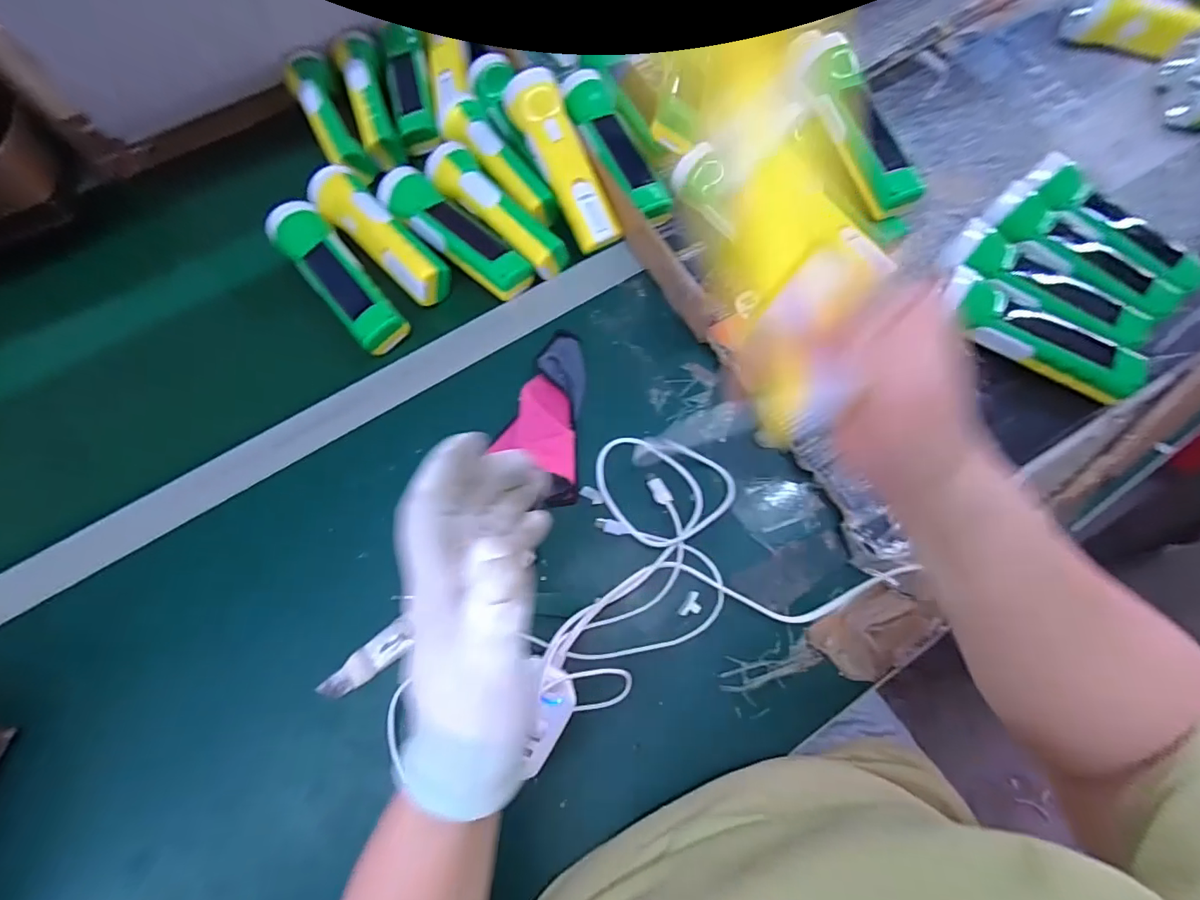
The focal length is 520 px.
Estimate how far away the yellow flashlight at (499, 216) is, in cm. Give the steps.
Edges: (433, 151), (561, 272)
True size ≈ 17.3 cm
Size in the image = √((561 − 433)² + (272 − 151)²) = 176 px
Distance from the camera = focal length × true size / size in the image = 520 × 17.3 / 176 = 51.1 cm
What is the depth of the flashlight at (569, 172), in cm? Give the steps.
Edges: (520, 71), (597, 250)
True size ≈ 18.7 cm
Size in the image = √((597 − 520)² + (250 − 71)²) = 195 px
Distance from the camera = focal length × true size / size in the image = 520 × 18.7 / 195 = 49.9 cm
